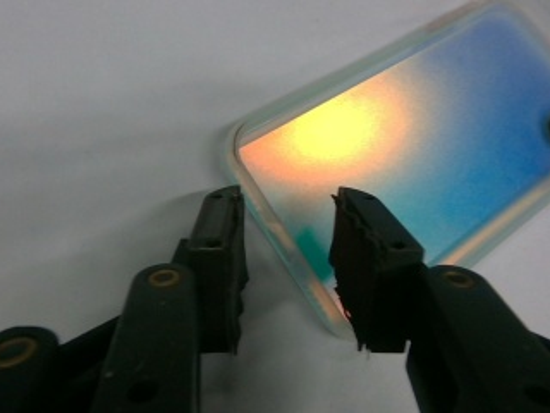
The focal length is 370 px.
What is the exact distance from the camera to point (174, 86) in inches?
4.67

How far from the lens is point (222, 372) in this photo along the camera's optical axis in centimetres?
9.9

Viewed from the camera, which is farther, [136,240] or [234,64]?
[234,64]

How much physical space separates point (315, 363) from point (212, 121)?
0.259ft

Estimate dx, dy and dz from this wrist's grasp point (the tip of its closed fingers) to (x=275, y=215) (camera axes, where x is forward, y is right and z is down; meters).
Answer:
(0.001, -0.004, -0.004)

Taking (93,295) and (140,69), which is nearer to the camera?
(93,295)

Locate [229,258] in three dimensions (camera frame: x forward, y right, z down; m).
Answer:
(0.074, -0.009, 0.011)

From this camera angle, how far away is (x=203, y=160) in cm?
11.4

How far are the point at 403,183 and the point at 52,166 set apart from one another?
4.30 inches

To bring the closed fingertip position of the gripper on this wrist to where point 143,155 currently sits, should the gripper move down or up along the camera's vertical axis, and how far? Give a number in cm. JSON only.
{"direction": "up", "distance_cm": 2.2}

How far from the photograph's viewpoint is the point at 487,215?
12.9 cm

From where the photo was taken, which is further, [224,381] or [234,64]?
[234,64]

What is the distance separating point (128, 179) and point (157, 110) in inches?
0.96

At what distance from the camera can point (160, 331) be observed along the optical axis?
0.056 m

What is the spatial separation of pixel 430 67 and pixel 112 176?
12.0cm

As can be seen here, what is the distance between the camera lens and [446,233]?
0.408 feet

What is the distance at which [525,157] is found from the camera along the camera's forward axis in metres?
0.140

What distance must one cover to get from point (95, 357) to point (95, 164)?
0.062m

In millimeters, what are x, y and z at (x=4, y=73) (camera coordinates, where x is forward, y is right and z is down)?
(108, -83, -41)

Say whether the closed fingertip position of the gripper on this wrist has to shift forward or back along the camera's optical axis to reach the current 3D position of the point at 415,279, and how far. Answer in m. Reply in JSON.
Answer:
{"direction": "back", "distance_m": 0.042}

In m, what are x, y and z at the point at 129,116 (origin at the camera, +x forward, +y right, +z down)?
(0.113, -0.045, -0.028)

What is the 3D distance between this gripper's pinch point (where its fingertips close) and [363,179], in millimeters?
31

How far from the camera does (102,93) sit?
113 millimetres

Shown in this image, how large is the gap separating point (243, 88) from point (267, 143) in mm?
21

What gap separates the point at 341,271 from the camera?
0.292 feet
